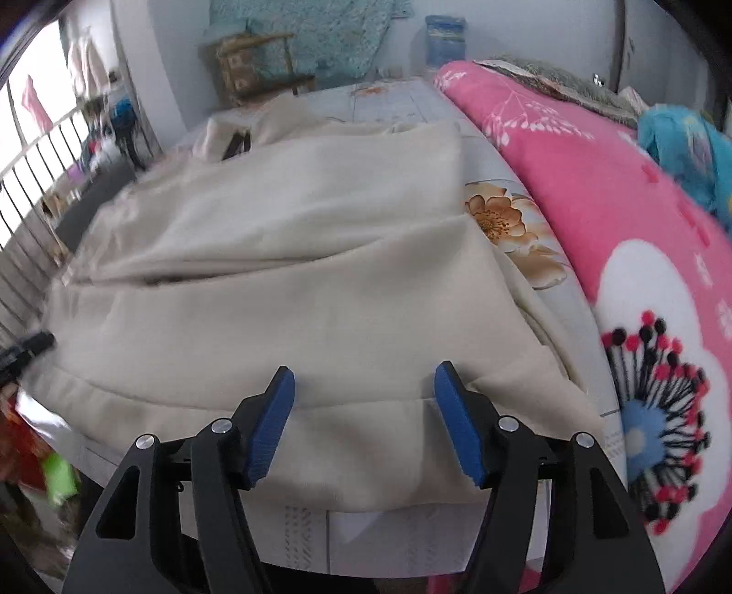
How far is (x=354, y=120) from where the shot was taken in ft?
1.152

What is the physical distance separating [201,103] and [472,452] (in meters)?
2.097

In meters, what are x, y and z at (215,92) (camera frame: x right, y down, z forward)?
(-1.030, -1.463, 1.344)

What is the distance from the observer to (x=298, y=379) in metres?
0.122

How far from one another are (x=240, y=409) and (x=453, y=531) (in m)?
0.099

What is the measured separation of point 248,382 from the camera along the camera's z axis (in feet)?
0.408

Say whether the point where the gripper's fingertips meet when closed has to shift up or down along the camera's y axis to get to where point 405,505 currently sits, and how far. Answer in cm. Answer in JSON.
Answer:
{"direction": "down", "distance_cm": 4.8}

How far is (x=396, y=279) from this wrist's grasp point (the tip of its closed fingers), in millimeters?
54

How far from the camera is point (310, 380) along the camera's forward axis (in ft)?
0.398

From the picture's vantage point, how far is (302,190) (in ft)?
0.657

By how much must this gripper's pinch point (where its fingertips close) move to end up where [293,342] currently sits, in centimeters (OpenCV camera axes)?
(-3.6, -1.7, 0.6)

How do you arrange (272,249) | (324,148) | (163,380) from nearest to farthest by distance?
(163,380)
(272,249)
(324,148)

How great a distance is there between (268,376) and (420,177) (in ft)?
0.538

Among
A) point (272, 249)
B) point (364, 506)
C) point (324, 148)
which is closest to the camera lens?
point (364, 506)

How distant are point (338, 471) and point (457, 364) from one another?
0.069 m

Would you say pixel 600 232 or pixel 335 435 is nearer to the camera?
pixel 335 435

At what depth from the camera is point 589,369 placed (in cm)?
10.5

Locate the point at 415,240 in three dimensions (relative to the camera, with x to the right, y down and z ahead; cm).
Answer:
(2.8, -3.4, 14.8)

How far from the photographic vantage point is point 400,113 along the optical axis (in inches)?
13.40

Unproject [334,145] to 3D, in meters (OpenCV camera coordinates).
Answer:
(-0.027, -0.148, 0.236)

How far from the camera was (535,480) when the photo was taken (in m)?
0.048

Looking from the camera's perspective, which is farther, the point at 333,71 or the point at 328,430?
the point at 333,71

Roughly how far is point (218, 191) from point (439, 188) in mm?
204

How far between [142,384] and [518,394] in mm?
199

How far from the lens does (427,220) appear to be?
0.157 meters

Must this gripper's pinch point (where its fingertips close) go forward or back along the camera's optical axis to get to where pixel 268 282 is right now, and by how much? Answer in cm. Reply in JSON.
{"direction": "forward", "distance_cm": 2.7}

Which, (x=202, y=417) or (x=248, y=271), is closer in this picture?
(x=202, y=417)
